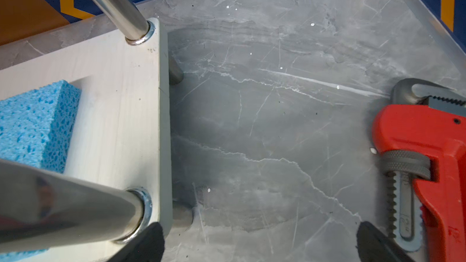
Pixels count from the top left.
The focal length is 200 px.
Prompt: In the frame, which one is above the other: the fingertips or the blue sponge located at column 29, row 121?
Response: the blue sponge located at column 29, row 121

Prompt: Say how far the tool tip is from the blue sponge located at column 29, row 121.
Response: 19.5 cm

